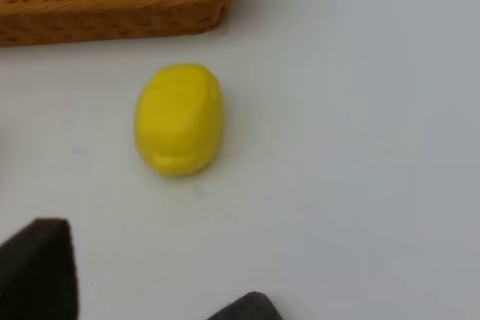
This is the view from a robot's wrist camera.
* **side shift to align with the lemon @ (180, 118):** left 2.7 inches
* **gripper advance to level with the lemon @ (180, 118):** 11.0 inches
